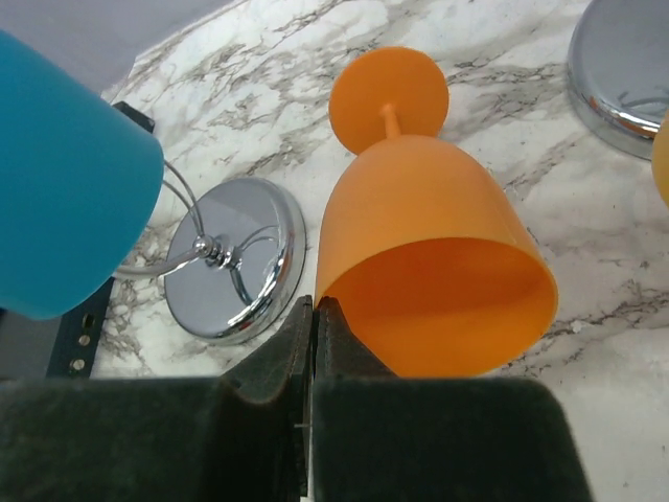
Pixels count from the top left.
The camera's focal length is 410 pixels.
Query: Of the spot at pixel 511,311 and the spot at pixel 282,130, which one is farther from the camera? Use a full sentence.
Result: Of the spot at pixel 282,130 and the spot at pixel 511,311, the more remote from the camera is the spot at pixel 282,130.
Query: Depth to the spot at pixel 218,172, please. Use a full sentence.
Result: The distance from the camera to the spot at pixel 218,172 is 16.2 inches.
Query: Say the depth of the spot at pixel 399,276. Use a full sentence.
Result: The camera sees the spot at pixel 399,276 at a depth of 7.0 inches.
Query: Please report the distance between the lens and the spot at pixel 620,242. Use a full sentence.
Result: The distance between the lens and the spot at pixel 620,242 is 8.6 inches.
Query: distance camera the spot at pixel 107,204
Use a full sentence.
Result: Along the camera's viewing axis, the spot at pixel 107,204 is 5.1 inches out.
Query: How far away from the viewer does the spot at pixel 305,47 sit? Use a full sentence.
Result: The distance from the camera to the spot at pixel 305,47 is 15.8 inches.
